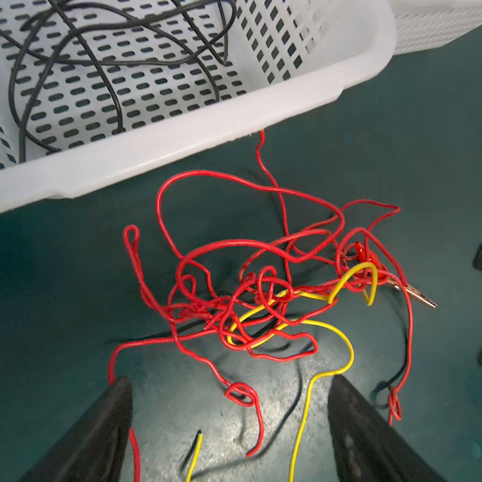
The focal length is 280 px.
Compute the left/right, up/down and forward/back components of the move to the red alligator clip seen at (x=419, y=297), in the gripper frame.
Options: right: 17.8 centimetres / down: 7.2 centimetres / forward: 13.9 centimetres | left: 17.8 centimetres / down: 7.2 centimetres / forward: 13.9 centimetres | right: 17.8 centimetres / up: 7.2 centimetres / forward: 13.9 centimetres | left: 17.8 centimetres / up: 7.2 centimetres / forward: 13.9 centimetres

right: 17.8 centimetres / down: 7.2 centimetres / forward: 13.9 centimetres

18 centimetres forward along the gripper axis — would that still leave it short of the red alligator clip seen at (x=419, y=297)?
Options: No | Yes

No

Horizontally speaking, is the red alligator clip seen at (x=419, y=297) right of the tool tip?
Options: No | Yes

Yes

